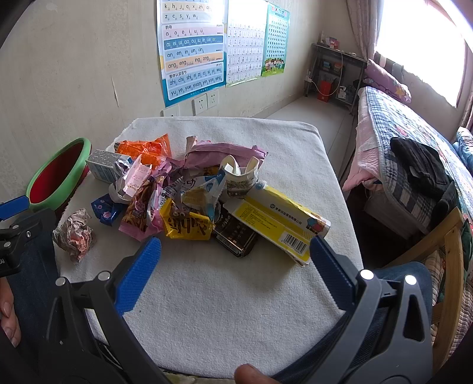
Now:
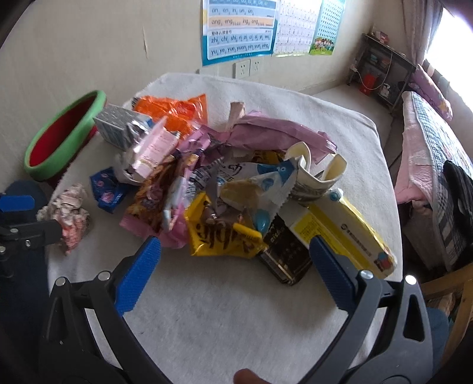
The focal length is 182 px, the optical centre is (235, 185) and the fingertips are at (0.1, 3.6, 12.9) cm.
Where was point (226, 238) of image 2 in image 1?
[188, 225]
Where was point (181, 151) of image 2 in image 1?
[154, 177]
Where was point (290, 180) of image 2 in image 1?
[223, 180]
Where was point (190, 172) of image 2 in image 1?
[160, 188]
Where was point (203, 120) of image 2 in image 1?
[168, 154]
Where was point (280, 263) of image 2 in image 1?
[230, 240]
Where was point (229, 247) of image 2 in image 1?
[191, 231]
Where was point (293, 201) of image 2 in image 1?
[233, 197]
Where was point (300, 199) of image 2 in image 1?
[236, 194]
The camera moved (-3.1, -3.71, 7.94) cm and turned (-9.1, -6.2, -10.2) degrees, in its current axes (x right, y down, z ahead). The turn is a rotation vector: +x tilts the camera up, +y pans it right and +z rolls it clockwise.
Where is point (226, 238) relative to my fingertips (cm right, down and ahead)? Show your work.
Same point in image 1: (188, 225)
Lens distortion: small
Corrected for the turn = (188, 225) rotated by (9.1, 6.2, 10.2) degrees = (206, 188)
Parallax in y = 188 - 238 = -50 px
Pixels from centre = 188 - 185 = 3 px
Depth = (focal length * move down - pixels from centre * move ahead) / parallax = (182 * (-3.71) - 3 * 7.94) / (-50) = (-675.22 - 23.82) / (-50) = -699.04 / (-50) = 14.0 cm
Right of the camera = (x - centre x) * depth / focal length = (226 - 235) * 14.0 / 182 = -0.7 cm
Down from the camera = (y - centre y) * depth / focal length = (238 - 185) * 14.0 / 182 = 4.1 cm
Offset = (right, down, depth) - fingertips = (-0.7, 4.1, 14.0) - (0.1, 3.6, 12.9) = (-0.8, 0.5, 1.1) cm
If I closed now, would that point be between the fingertips? maybe
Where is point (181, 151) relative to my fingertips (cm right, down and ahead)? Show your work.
Same point in image 1: (154, 177)
Lens distortion: too large to triangulate
Estimated depth ≈ 17.4 cm
Right of the camera = (x - centre x) * depth / focal length = (181 - 235) * 17.4 / 182 = -5.2 cm
Down from the camera = (y - centre y) * depth / focal length = (151 - 185) * 17.4 / 182 = -3.3 cm
Offset = (right, down, depth) - fingertips = (-5.2, -3.3, 17.4) - (0.1, 3.6, 12.9) = (-5.3, -6.9, 4.5) cm
If I closed now, would that point be between the fingertips? no
